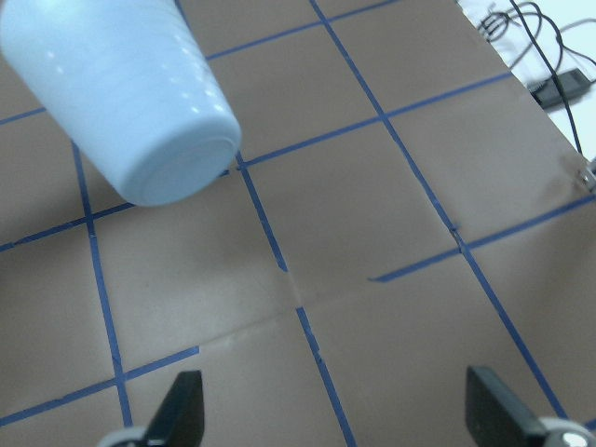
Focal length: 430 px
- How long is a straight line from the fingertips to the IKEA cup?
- around 0.149 metres
